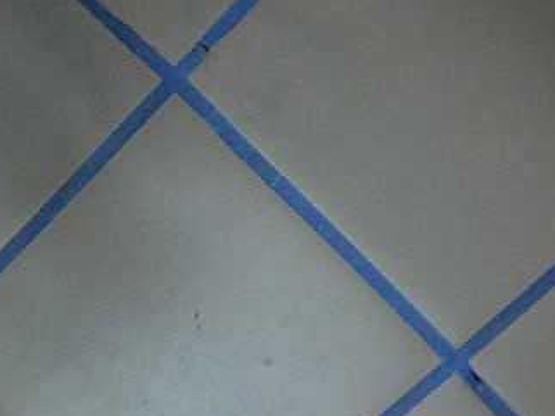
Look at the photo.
Less than 31 inches from the camera: is that where the spot at pixel (222, 389) is? True or false?
true
Any idea how far the spot at pixel (19, 251) is from the spot at pixel (104, 61)? No need to be exact.
5 inches
How far back from the lens is the spot at pixel (104, 61)? No need to be exact.
18 inches
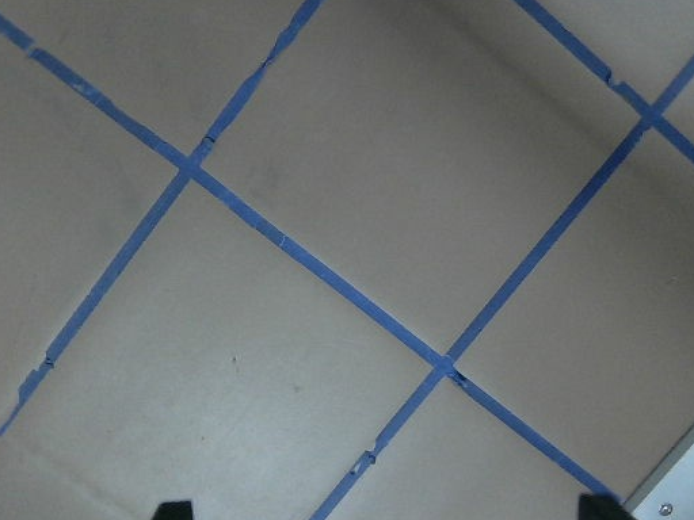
Less than 40 inches from the camera: is that where the spot at pixel (644, 145) is? True or false?
true
Any idea how far the spot at pixel (645, 202) is from the spot at pixel (521, 274)? No need to be exact.
4 inches
How far back from the lens is the spot at pixel (499, 360)? No need to be exact.
19 inches
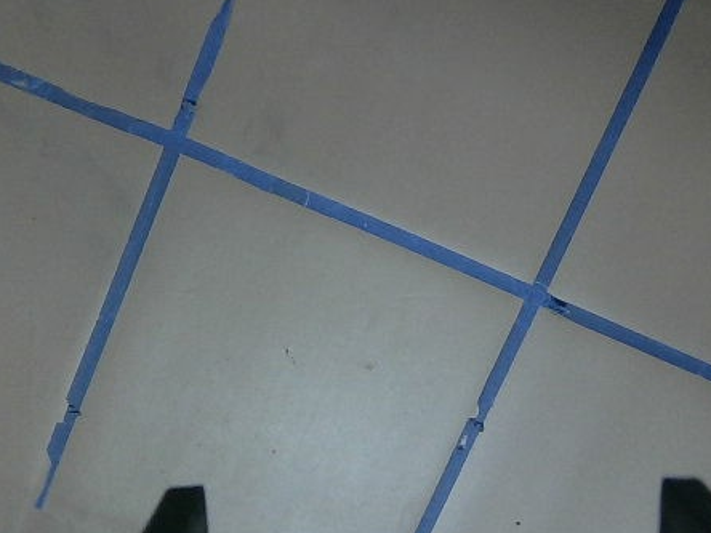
Less than 7.7 inches from the camera: is that where the spot at pixel (330, 48) is? True or false?
false
Any idea how far the spot at pixel (540, 124) is from the spot at pixel (337, 437)? No need to be exact.
9 inches
How far back from the lens is the spot at pixel (197, 423)? No need to be exact.
19 inches
